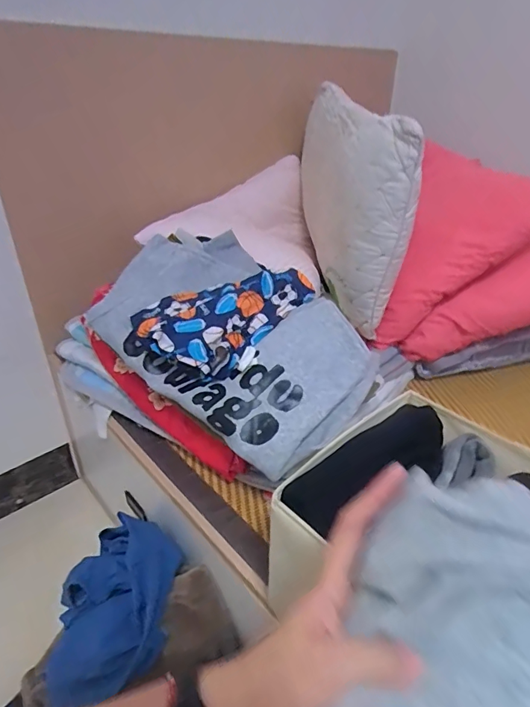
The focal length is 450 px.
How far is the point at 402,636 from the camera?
23.0 centimetres

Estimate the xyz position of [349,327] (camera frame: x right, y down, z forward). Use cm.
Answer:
(11.4, -3.5, 60.8)

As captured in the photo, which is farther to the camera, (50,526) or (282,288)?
(50,526)

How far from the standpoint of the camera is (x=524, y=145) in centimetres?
113.8

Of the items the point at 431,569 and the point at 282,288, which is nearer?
the point at 431,569

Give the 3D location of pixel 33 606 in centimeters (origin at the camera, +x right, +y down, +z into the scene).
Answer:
(-59.8, 65.2, 116.8)

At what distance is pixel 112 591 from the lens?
0.627 meters

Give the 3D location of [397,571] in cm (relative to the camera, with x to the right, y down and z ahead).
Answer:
(6.9, 11.3, 23.4)

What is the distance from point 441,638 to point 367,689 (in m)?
0.045

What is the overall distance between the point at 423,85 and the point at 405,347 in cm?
72.0

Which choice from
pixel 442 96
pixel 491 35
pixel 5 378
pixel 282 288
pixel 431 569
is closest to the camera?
pixel 431 569

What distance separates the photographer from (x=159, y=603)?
0.619 m

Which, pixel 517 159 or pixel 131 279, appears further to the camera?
pixel 517 159

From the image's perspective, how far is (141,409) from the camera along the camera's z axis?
0.768m

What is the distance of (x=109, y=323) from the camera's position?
2.288 feet

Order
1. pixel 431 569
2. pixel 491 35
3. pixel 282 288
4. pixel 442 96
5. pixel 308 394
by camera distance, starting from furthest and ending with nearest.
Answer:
pixel 442 96 → pixel 491 35 → pixel 282 288 → pixel 308 394 → pixel 431 569

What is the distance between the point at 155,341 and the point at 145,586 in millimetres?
336

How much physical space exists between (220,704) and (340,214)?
0.680m

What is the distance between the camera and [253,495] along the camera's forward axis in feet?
2.173

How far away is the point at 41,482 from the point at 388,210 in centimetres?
99.3

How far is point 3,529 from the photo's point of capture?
3.806 feet

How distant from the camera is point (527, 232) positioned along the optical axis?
0.760m

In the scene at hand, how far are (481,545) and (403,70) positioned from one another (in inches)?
52.77
